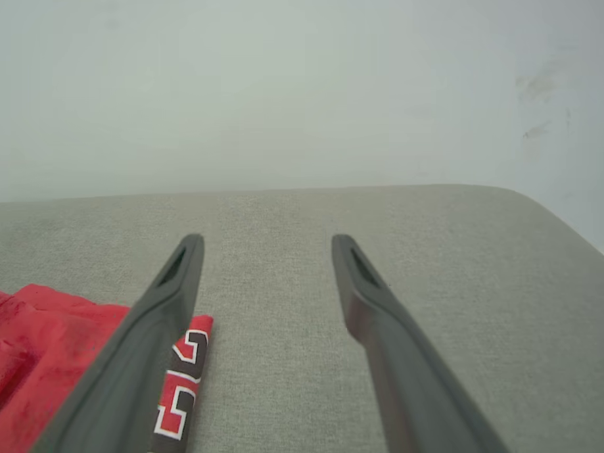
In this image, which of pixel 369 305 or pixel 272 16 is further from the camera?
pixel 272 16

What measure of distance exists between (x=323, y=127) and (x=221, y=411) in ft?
1.699

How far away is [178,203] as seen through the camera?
47.3 centimetres

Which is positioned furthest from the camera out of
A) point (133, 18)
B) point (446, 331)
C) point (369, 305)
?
point (133, 18)

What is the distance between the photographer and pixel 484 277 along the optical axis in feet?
1.099

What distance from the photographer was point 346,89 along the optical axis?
0.582 metres

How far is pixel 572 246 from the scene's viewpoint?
392 millimetres

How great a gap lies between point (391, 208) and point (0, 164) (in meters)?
0.831

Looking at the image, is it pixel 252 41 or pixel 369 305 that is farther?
pixel 252 41

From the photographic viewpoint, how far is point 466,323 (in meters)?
0.288

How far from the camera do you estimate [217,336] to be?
266 millimetres

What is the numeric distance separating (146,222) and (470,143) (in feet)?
1.954

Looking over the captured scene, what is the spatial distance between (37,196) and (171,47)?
0.491 metres

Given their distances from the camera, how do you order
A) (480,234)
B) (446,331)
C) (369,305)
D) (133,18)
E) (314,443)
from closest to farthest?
(369,305)
(314,443)
(446,331)
(480,234)
(133,18)

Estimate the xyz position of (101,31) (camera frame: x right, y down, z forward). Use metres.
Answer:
(-0.347, -0.342, 0.509)

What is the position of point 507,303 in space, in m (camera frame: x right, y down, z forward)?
(0.183, 0.069, 0.308)

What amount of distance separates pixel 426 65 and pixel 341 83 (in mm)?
143

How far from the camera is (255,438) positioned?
0.209 meters

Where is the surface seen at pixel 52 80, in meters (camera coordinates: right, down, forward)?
(-0.476, -0.281, 0.548)

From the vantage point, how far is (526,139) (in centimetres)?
64.5

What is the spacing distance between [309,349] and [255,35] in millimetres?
503

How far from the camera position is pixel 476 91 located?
59.5cm

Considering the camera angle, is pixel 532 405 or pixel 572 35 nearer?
pixel 532 405
